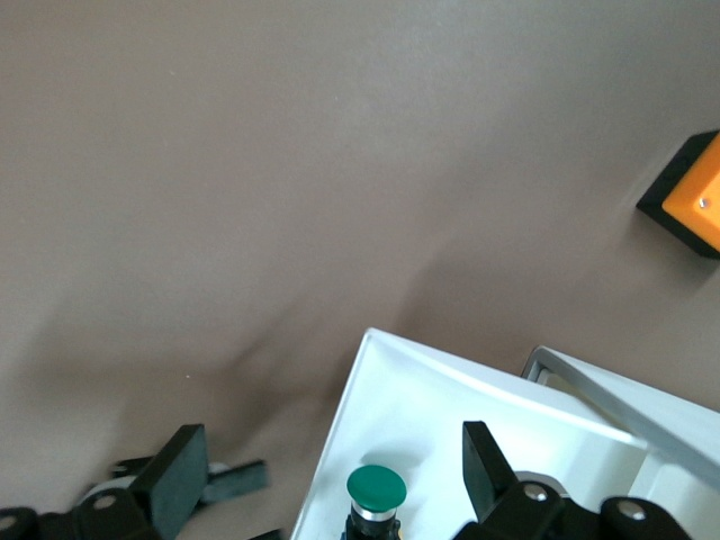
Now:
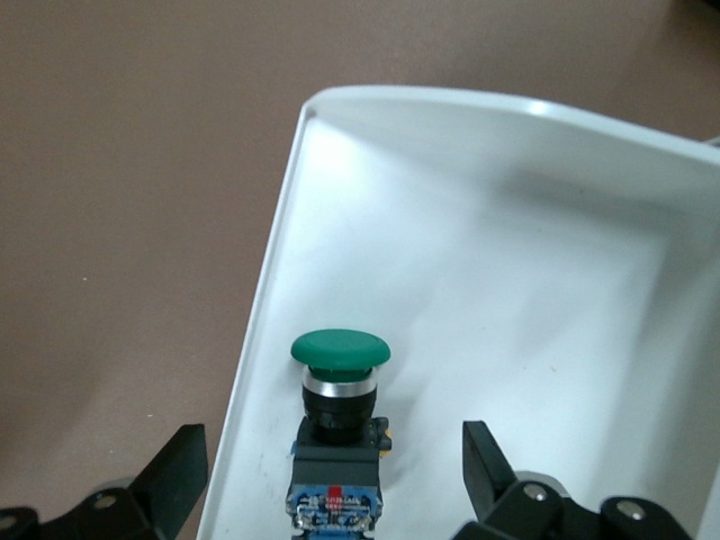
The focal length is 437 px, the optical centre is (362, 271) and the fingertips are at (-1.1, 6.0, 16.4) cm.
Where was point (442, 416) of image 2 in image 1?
[434, 520]
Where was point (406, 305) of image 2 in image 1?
[417, 455]
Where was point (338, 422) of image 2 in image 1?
[372, 533]
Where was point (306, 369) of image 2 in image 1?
[354, 500]
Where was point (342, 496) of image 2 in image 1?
out of view
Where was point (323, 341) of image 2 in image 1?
[366, 482]
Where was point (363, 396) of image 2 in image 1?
[388, 520]
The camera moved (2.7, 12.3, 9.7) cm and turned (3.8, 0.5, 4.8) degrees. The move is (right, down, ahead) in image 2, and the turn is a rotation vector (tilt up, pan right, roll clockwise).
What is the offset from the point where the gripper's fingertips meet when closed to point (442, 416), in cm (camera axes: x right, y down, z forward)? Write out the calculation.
In image 1: (434, 520)
Lens distortion: small
Corrected for the turn = (434, 520) rotated by (-3.8, -0.5, -4.8) degrees = (456, 552)
Disparity in y = 552 − 416 = 136 px
Pixels from centre = 552 − 271 = 281 px
Depth = (focal length × move down − pixels from centre × move ahead) ÷ disparity = (437 × 12.3 − 281 × 9.7) ÷ 136 = (5375.1 − 2725.7) ÷ 136 = 2649.4 ÷ 136 = 19.5 cm
Right of the camera = (x − centre x) × depth ÷ focal length = (442 − 362) × 19.5 ÷ 437 = 3.6 cm
Down from the camera = (y − centre y) × depth ÷ focal length = (416 − 271) × 19.5 ÷ 437 = 6.5 cm
From the fingertips = (right, down, depth) − fingertips = (3.6, 6.5, 19.5) − (-1.1, 6.0, 16.4) = (4.7, 0.5, 3.1) cm
Would the fingertips close on that exact spot? no
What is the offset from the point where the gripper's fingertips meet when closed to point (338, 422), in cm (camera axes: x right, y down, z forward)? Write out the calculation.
In image 1: (372, 533)
Lens distortion: small
Corrected for the turn = (372, 533) rotated by (-3.8, -0.5, -4.8) degrees = (393, 572)
Disparity in y = 572 − 422 = 150 px
Pixels from centre = 572 − 271 = 301 px
Depth = (focal length × move down − pixels from centre × move ahead) ÷ disparity = (437 × 12.3 − 301 × 9.7) ÷ 150 = (5375.1 − 2919.7) ÷ 150 = 2455.4 ÷ 150 = 16.4 cm
Right of the camera = (x − centre x) × depth ÷ focal length = (338 − 362) × 16.4 ÷ 437 = -0.9 cm
Down from the camera = (y − centre y) × depth ÷ focal length = (422 − 271) × 16.4 ÷ 437 = 5.7 cm
From the fingertips = (right, down, depth) − fingertips = (-0.9, 5.7, 16.4) − (-1.1, 6.0, 16.4) = (0.2, -0.3, 0.0) cm
Would the fingertips close on that exact spot? yes
